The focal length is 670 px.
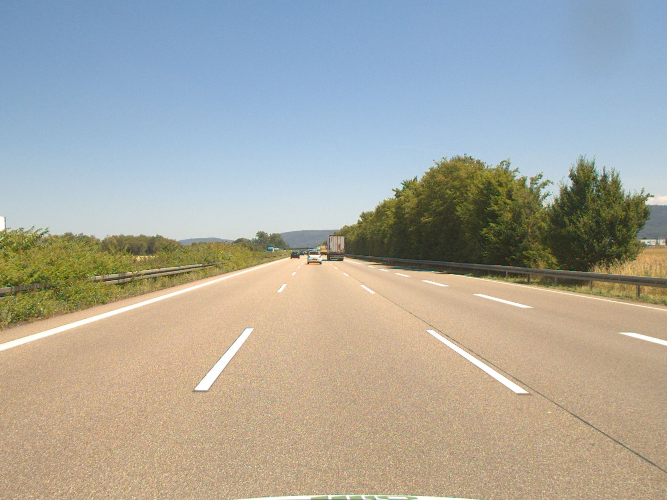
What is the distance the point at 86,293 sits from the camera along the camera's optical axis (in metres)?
17.8

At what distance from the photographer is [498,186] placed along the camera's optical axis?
4855 cm

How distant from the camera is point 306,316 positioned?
16.0m

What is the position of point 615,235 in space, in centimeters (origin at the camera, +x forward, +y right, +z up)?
(3194, 1335, 64)

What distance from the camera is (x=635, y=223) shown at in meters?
32.9

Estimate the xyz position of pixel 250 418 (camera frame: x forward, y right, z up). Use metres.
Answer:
(6.22, -0.76, -1.49)

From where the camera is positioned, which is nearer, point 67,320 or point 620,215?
point 67,320

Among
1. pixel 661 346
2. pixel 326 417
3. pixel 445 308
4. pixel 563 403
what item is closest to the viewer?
pixel 326 417

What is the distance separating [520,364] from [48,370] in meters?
6.27

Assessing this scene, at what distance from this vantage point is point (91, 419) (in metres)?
6.08

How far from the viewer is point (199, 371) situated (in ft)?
28.5

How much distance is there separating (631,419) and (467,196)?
152ft

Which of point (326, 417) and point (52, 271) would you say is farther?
point (52, 271)

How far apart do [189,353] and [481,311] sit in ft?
32.2

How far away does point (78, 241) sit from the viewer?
833 inches

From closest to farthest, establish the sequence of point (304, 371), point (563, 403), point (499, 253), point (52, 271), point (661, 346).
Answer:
point (563, 403), point (304, 371), point (661, 346), point (52, 271), point (499, 253)

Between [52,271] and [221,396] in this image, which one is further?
[52,271]

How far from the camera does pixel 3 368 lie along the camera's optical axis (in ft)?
28.4

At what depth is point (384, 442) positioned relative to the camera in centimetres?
545

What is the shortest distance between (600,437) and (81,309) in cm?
1403

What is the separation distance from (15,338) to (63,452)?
24.4 ft

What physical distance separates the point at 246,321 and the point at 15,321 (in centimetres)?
469

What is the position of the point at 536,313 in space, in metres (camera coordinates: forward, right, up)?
(17.27, 5.19, -1.54)
